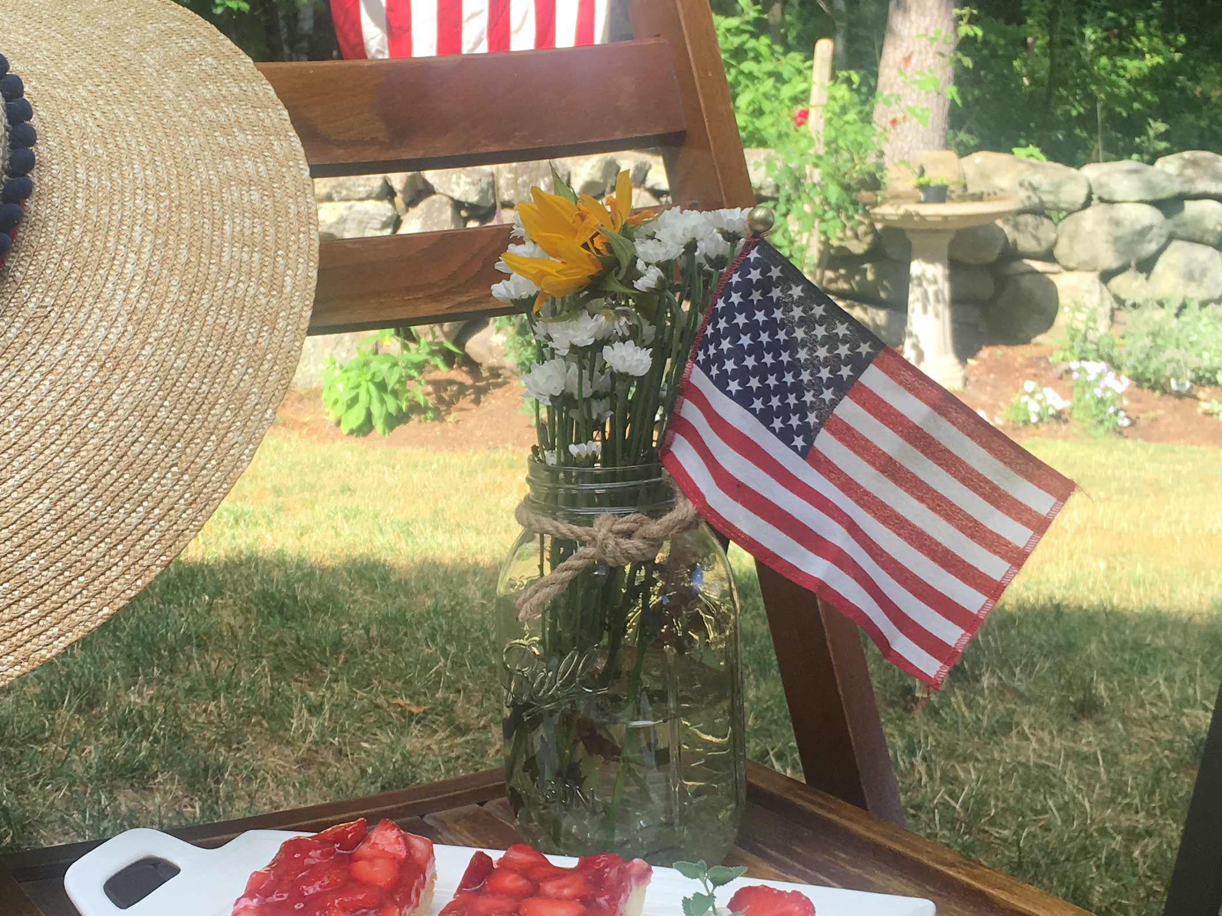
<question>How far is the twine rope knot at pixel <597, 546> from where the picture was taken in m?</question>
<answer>approx. 1.043 metres</answer>
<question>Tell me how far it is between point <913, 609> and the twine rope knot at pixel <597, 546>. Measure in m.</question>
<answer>approx. 0.170 metres</answer>
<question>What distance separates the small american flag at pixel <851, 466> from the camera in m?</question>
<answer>approx. 1.126 metres</answer>
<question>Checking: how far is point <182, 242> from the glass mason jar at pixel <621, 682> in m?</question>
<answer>approx. 0.258 metres</answer>
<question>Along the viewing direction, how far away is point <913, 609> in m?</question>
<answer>approx. 1.125 metres</answer>
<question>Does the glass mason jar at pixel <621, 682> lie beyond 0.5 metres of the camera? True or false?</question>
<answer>true</answer>
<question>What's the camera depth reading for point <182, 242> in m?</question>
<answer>approx. 1.044 metres</answer>
